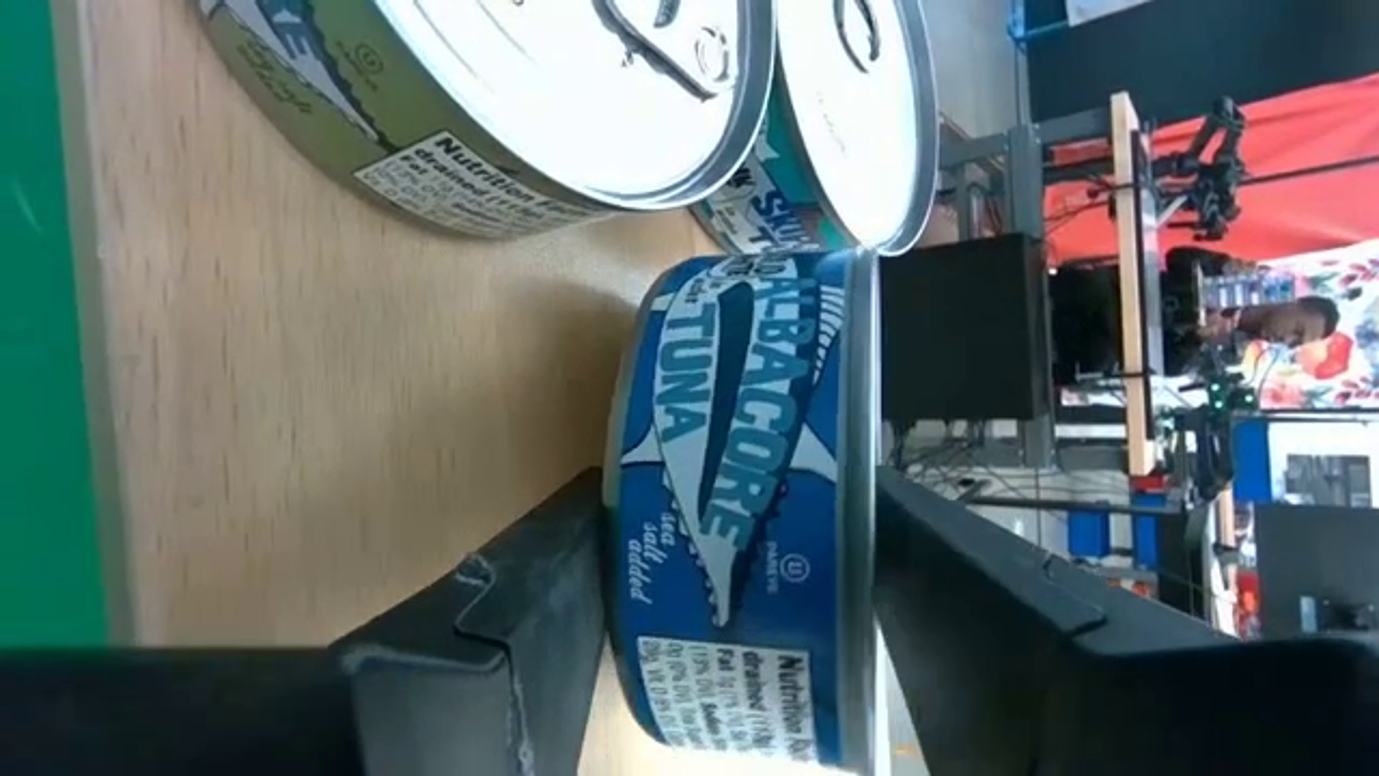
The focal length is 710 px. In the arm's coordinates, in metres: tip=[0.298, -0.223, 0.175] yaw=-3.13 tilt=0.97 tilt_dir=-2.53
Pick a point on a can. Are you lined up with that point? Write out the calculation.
Can: at (513, 117)
Spot straight below the gripper: (597, 497)
Gap right in the picture: about -0.045 m
Gap up in the picture: about 0.045 m
Picture right, in the arm's axes = (cos(yaw), sin(yaw)) = (cos(-3.13), sin(-3.13)) = (-1.000, -0.012)
Picture up, in the arm's axes = (-sin(yaw), cos(yaw)) = (0.012, -1.000)
Move = gap right * picture right + gap up * picture up = -0.045 * (-1.000, -0.012) + 0.045 * (0.012, -1.000) = (0.046, -0.044) m
Goal = tip + move = (0.298, -0.223) + (0.046, -0.044) = (0.344, -0.267) m
Distance to move = sqrt(0.046^2 + (-0.044)^2) = 0.064 m
Lined up (within 0.02 m)? 0.064 >= 0.02, so no
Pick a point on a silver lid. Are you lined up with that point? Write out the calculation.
Silver lid: at (615, 87)
Spot straight below the gripper: (597, 497)
Gap right in the picture: about -0.029 m, after correcting for the viewing angle (in raw pixels, the point is right of the landing spot)
Gap up in the picture: about 0.055 m
Picture right, in the arm's axes = (cos(yaw), sin(yaw)) = (cos(-3.13), sin(-3.13)) = (-1.000, -0.012)
Picture up, in the arm's axes = (-sin(yaw), cos(yaw)) = (0.012, -1.000)
Move = gap right * picture right + gap up * picture up = -0.029 * (-1.000, -0.012) + 0.055 * (0.012, -1.000) = (0.030, -0.055) m
Goal = tip + move = (0.298, -0.223) + (0.030, -0.055) = (0.328, -0.278) m
Distance to move = sqrt(0.030^2 + (-0.055)^2) = 0.063 m
Lined up (within 0.02 m)? 0.063 >= 0.02, so no
